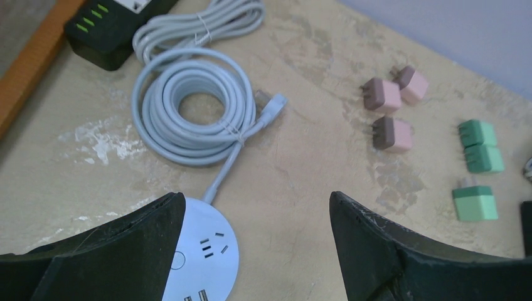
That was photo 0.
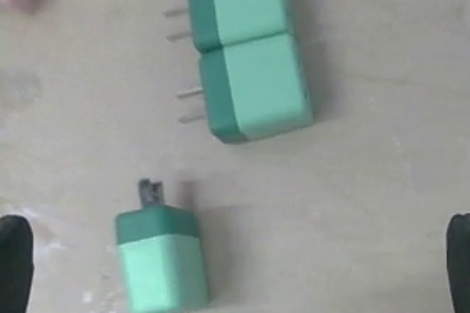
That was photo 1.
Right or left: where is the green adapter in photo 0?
Right.
